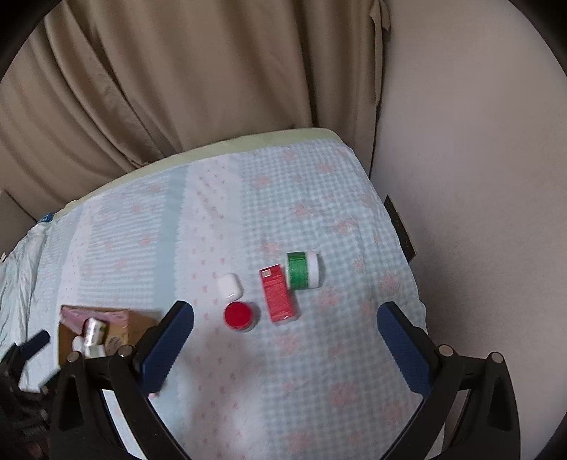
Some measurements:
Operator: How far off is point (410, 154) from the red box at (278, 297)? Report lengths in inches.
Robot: 19.2 in
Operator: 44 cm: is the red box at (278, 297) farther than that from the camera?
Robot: no
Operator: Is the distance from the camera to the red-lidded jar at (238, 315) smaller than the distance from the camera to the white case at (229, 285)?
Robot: yes
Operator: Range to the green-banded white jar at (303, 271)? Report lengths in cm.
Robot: 33.3 cm
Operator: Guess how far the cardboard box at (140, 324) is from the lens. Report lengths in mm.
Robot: 316 mm
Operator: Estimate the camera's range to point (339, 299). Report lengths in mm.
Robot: 349 mm
